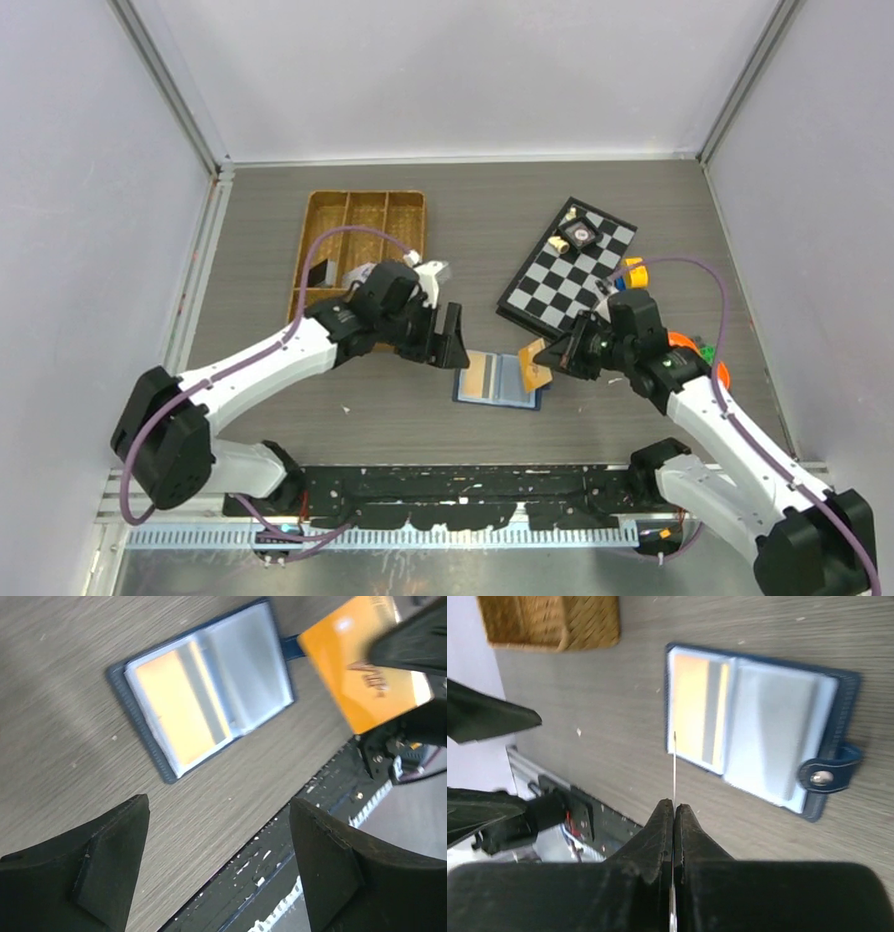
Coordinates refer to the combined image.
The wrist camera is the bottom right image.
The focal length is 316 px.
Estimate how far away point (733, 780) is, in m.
0.254
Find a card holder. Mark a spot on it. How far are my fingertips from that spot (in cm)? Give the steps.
Where the fingertips would meet: pixel (675, 808), depth: about 14.9 cm
Card holder: pixel (757, 735), depth: about 22.7 cm
Ahead = object depth - fingertip depth = 22.7 - 14.9 = 7.8 cm
Right of the fingertips: about 5.8 cm
Down from the fingertips: about -4.3 cm
Total distance = sqrt(ahead^2 + right^2 + down^2) = sqrt(7.8^2 + 5.8^2 + (-4.3)^2) = 10.6 cm
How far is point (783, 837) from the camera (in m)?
0.250
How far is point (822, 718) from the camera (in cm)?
19.1
